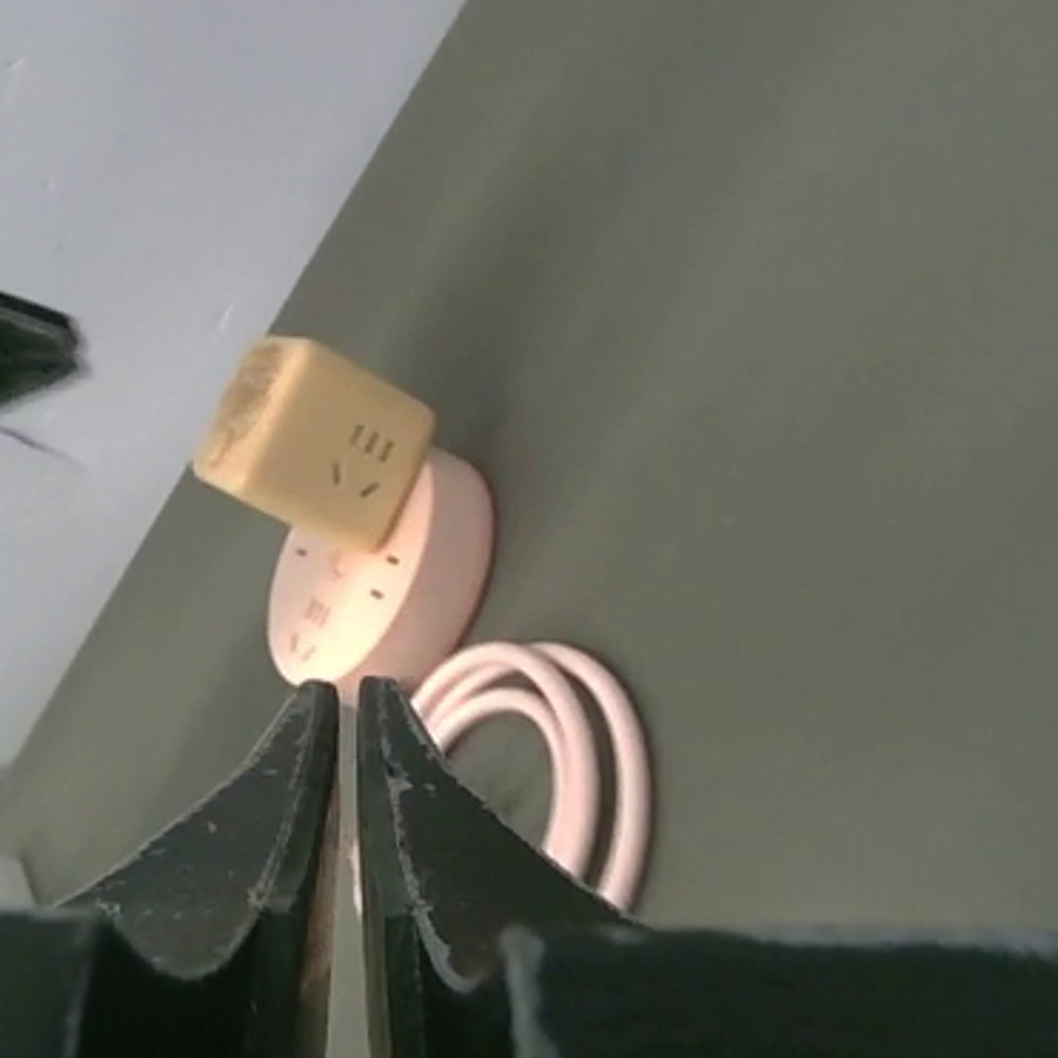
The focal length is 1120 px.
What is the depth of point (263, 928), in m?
0.071
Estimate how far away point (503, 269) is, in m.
0.452
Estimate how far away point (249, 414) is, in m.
0.368
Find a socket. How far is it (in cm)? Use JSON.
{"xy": [315, 440], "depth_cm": 36.4}
